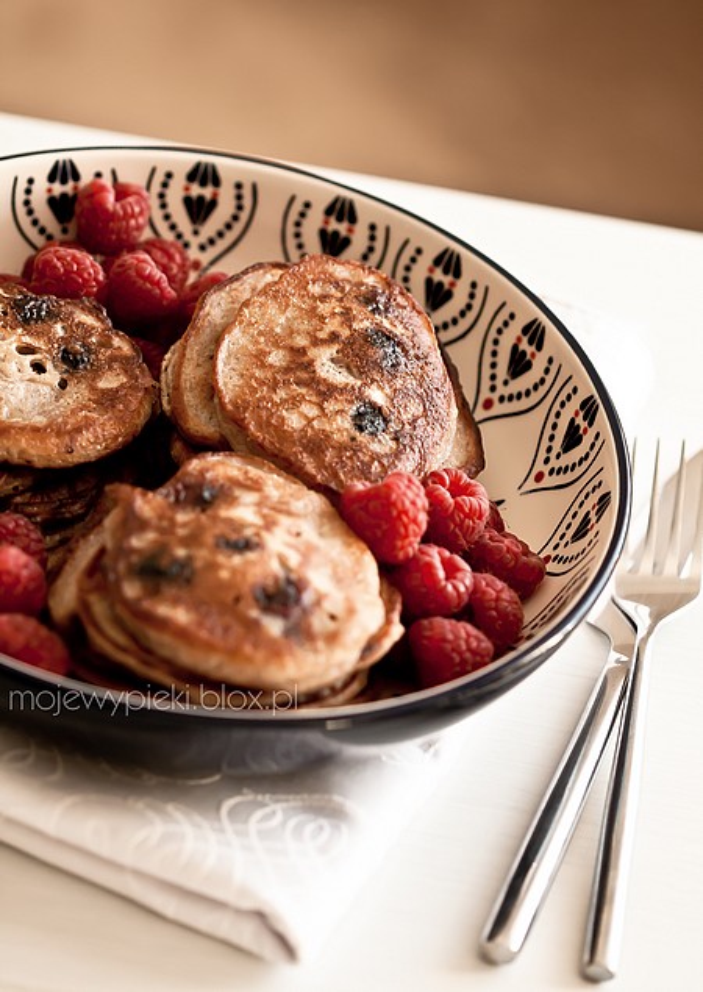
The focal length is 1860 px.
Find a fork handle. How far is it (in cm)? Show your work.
Position in the image: (619, 831)
Endpoints: (597, 978), (650, 628)
Size in pixels = sqrt((650 - 597)^2 + (978 - 628)^2) = 354 px
Actual size ≈ 9.4 cm
Distance = focal length * actual size / size in pixels = 1860 * 9.4 / 354 = 49.4 cm
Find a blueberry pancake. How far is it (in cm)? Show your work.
Position in the image: (231, 585)
Endpoints: (69, 563), (397, 606)
Size in pixels = sqrt((397 - 69)^2 + (606 - 563)^2) = 331 px
Actual size ≈ 8.4 cm
Distance = focal length * actual size / size in pixels = 1860 * 8.4 / 331 = 47.2 cm
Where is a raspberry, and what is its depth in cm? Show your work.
Position in the image: (388, 514)
Endpoints: (363, 483), (414, 552)
Size in pixels = sqrt((414 - 363)^2 + (552 - 483)^2) = 86 px
Actual size ≈ 2.3 cm
Distance = focal length * actual size / size in pixels = 1860 * 2.3 / 86 = 49.7 cm
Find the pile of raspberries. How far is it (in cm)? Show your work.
Position in the image: (446, 567)
Endpoints: (394, 472), (496, 656)
Size in pixels = sqrt((496 - 394)^2 + (656 - 472)^2) = 210 px
Actual size ≈ 5.8 cm
Distance = focal length * actual size / size in pixels = 1860 * 5.8 / 210 = 51.4 cm
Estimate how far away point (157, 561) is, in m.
0.465
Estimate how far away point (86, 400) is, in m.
0.541
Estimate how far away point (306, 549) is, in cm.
48.5
